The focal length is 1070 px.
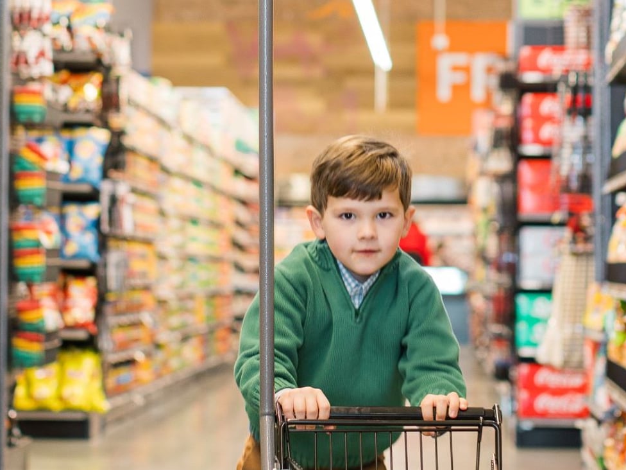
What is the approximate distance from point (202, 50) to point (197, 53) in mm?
83

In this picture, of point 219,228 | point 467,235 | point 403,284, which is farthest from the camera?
point 467,235

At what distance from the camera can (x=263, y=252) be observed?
1706 millimetres

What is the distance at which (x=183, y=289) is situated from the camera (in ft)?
34.7

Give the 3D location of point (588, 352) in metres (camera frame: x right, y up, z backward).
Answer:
(1.45, -0.62, -5.67)

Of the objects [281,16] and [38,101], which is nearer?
[38,101]

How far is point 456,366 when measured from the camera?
2157mm

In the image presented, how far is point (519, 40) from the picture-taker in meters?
7.30

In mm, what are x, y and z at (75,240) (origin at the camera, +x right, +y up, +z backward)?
(-1587, -36, -7104)

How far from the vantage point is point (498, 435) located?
1.78 metres

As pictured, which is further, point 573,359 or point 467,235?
point 467,235

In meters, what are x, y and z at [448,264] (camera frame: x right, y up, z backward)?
(2.25, -0.50, -17.90)

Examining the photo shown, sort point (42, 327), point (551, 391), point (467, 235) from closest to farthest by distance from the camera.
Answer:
point (42, 327)
point (551, 391)
point (467, 235)

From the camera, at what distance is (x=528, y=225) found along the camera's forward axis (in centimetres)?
723

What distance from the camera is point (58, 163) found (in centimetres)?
676

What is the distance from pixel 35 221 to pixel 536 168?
3.34 meters

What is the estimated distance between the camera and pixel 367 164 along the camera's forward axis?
205cm

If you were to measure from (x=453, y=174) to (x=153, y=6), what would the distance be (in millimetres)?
5654

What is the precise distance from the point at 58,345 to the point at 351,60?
9563mm

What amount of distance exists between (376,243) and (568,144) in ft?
12.9

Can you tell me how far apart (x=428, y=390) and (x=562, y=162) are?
4022 millimetres

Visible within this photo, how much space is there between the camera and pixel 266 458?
1.70 m

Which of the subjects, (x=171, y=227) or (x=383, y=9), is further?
(x=383, y=9)
